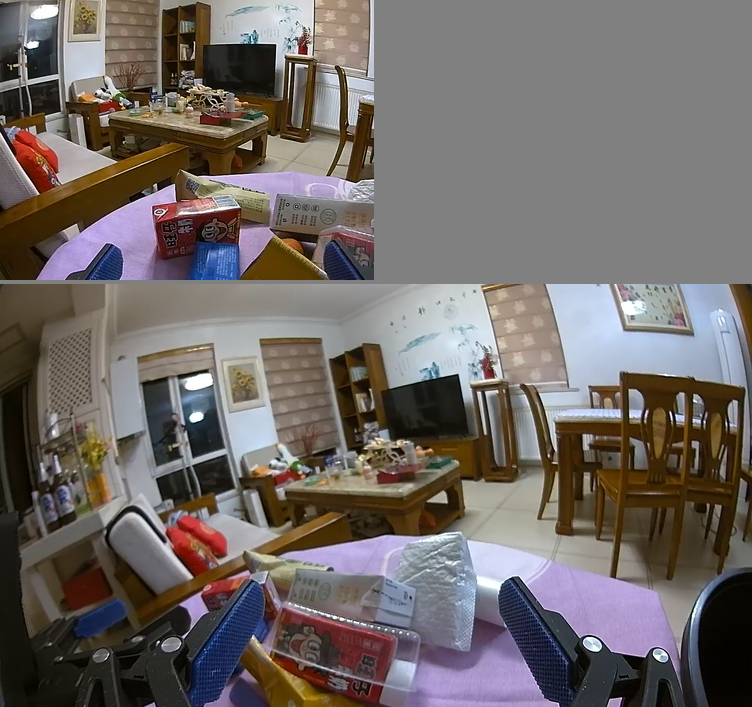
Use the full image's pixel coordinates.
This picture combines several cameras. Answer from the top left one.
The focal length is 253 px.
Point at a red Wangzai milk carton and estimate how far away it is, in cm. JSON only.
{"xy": [197, 229], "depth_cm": 26.9}
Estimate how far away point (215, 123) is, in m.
1.946
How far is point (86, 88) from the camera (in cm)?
300.3
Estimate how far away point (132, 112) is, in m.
2.423
